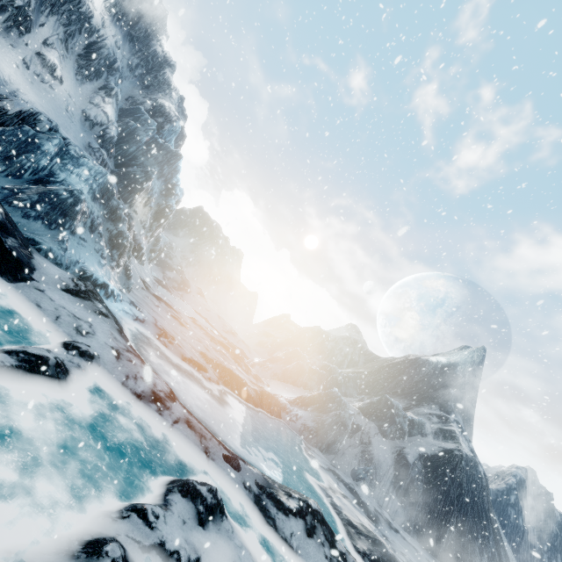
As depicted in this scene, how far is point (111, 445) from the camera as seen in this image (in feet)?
21.6

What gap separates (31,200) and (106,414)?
12.1 meters

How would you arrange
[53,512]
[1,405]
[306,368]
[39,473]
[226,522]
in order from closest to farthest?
1. [53,512]
2. [39,473]
3. [1,405]
4. [226,522]
5. [306,368]

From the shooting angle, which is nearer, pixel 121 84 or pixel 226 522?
pixel 226 522

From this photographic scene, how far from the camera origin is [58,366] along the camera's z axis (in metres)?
6.74

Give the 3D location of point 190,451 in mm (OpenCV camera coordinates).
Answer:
(-2817, 5295, 8711)

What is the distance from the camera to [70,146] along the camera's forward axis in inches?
664

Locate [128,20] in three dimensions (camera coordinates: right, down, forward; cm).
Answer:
(-1799, -3075, 3319)

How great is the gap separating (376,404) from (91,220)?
36.7 m

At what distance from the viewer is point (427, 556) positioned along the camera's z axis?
23.5 m

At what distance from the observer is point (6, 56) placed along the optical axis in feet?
62.6

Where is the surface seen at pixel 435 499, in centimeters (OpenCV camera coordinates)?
(1536, 2162, 2784)

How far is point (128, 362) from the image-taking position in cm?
974

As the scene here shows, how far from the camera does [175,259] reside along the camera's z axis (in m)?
68.6

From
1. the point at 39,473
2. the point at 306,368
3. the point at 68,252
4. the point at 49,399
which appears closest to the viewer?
the point at 39,473

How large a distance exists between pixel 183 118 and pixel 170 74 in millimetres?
8933

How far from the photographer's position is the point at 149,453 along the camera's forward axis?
744 cm

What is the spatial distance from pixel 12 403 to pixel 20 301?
4239 millimetres

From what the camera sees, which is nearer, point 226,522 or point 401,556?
point 226,522

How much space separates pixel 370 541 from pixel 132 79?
4864 cm

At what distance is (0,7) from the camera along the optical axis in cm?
1895

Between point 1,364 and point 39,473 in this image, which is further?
point 1,364

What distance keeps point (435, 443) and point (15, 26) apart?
56.7m
